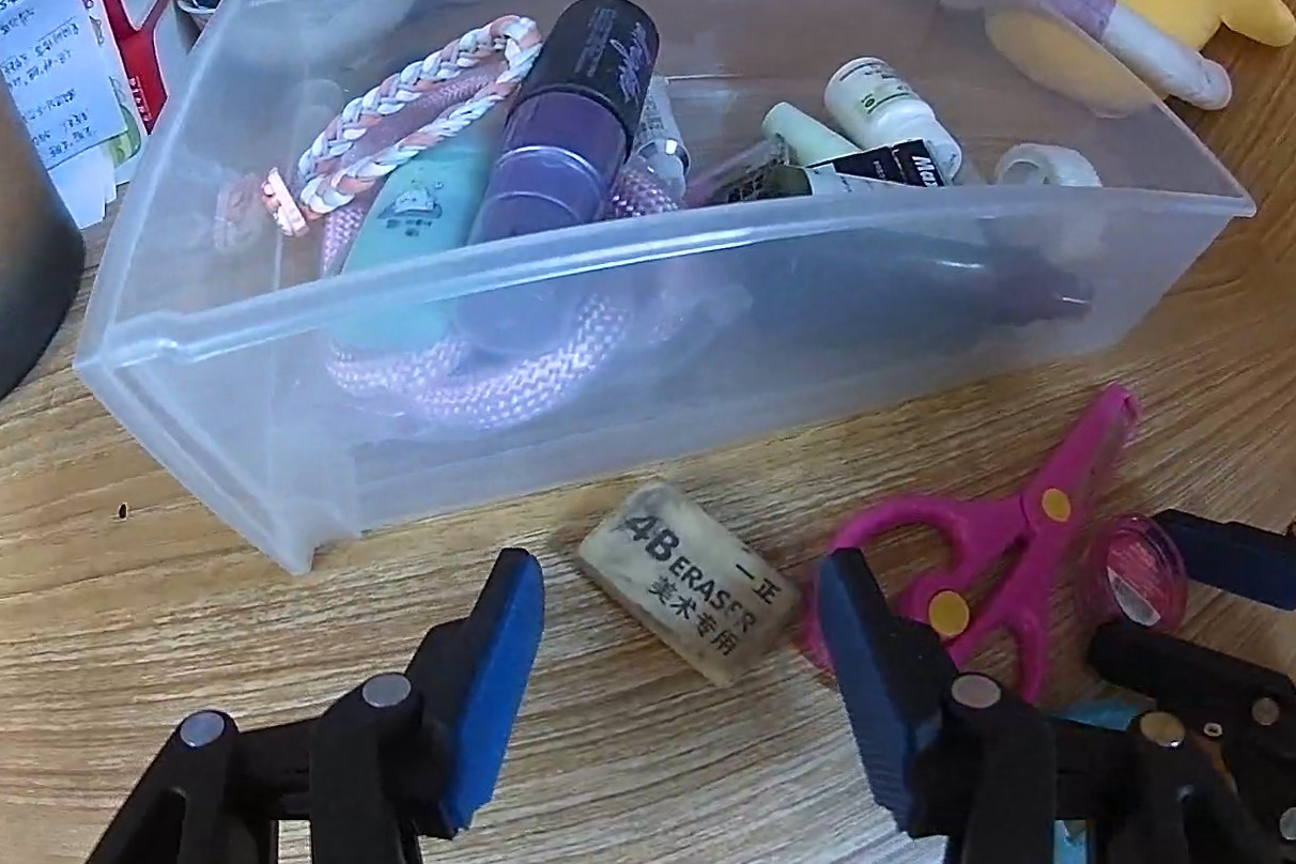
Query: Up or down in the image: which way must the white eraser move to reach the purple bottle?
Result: up
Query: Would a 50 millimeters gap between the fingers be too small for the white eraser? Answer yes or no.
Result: no
